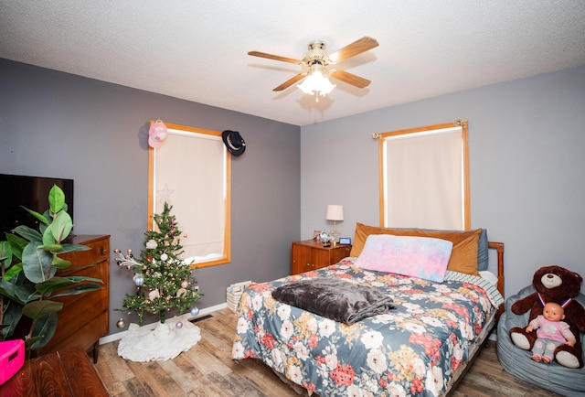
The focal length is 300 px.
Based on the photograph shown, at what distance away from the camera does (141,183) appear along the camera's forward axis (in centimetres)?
331

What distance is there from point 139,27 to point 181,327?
108 inches

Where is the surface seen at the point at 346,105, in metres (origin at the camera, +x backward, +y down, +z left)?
(-3.85, -1.20, -0.71)

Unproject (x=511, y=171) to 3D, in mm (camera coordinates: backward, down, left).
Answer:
(-3023, -275, -2232)

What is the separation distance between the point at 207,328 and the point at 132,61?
2794mm

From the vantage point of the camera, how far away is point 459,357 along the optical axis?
1846mm

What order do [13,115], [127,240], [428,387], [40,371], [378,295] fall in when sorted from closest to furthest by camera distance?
[40,371] → [428,387] → [378,295] → [13,115] → [127,240]

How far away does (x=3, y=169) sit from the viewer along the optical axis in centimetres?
254

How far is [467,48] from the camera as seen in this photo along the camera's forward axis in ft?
7.80

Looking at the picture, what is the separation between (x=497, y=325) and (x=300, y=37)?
10.3 feet

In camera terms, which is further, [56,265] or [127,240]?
[127,240]

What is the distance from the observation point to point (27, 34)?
85.0 inches

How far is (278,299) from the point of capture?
7.53 feet

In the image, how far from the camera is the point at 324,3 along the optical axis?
1822mm

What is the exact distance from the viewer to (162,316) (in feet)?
9.85

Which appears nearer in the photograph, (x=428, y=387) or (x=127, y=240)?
(x=428, y=387)

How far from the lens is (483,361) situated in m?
2.65

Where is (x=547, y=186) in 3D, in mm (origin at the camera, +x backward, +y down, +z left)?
(-2818, -117, -2428)

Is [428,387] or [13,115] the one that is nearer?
[428,387]

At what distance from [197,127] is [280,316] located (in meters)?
2.59

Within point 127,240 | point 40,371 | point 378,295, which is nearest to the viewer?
point 40,371

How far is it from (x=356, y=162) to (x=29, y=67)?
3707 mm

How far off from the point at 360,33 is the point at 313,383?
244cm
